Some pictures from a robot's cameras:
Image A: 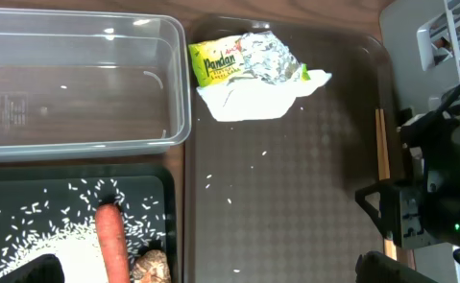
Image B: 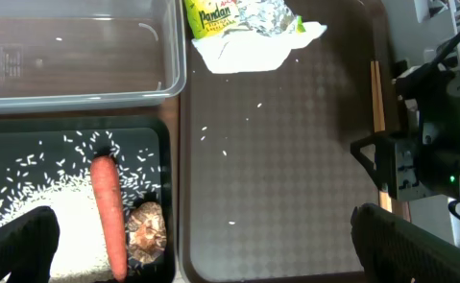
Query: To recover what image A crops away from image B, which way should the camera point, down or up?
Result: down
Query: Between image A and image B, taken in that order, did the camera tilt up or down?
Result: down
